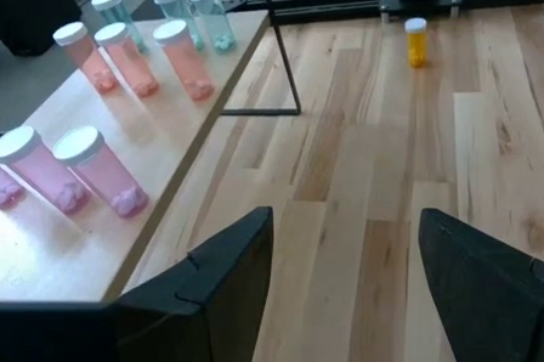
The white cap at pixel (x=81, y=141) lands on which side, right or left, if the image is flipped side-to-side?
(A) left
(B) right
B
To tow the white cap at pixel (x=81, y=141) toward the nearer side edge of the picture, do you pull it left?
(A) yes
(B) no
A
